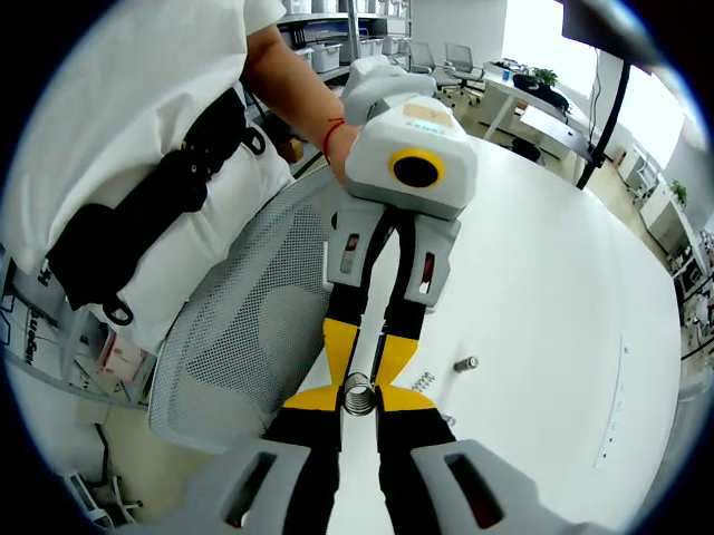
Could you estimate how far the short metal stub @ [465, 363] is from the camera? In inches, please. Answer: 9.7
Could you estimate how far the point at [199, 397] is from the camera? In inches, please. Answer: 7.8
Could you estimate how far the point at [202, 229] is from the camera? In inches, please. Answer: 6.5
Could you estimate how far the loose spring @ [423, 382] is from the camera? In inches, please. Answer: 11.1
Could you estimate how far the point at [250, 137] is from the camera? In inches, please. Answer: 7.9
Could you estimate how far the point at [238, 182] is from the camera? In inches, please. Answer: 7.5
